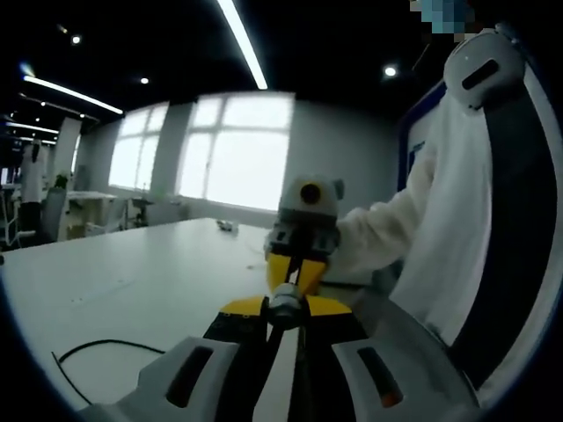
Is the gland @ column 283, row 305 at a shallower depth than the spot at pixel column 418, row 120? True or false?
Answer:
true
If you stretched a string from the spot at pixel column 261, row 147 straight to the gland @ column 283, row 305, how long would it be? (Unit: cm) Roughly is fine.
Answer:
~253 centimetres
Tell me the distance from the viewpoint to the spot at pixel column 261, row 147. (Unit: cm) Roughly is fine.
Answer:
The camera is 242 centimetres from the spot at pixel column 261, row 147.
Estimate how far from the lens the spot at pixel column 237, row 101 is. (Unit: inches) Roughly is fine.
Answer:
Its depth is about 95 inches.
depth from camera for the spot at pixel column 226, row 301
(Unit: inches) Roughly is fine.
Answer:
Looks like 21 inches.
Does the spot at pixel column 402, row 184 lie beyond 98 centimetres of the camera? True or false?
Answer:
true
